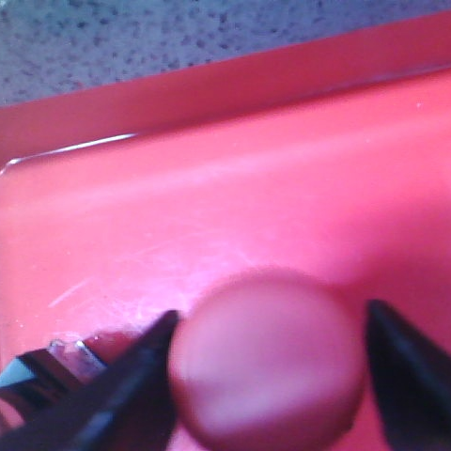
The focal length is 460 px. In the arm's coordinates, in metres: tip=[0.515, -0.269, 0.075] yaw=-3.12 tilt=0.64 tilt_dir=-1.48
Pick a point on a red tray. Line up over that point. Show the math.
Red tray: pixel (418, 192)
Where the gripper would land: (282, 341)
Gap right in the picture ≈ 0.048 m
Gap up in the picture ≈ 0.051 m
Picture right, in the arm's axes = (cos(yaw), sin(yaw)) = (cos(-3.12), sin(-3.12)) = (-1.000, -0.022)
Picture up, in the arm's axes = (-sin(yaw), cos(yaw)) = (0.022, -1.000)
Move = gap right × picture right + gap up × picture up = 0.048 × (-1.000, -0.022) + 0.051 × (0.022, -1.000) = (-0.047, -0.052) m
Goal = tip + move = (0.515, -0.269) + (-0.047, -0.052) = (0.468, -0.321) m
Distance to move = √((-0.047)² + (-0.052)²) = 0.070 m
Lined up to begin with (within 0.02 m)? 0.070 ≥ 0.02, so no
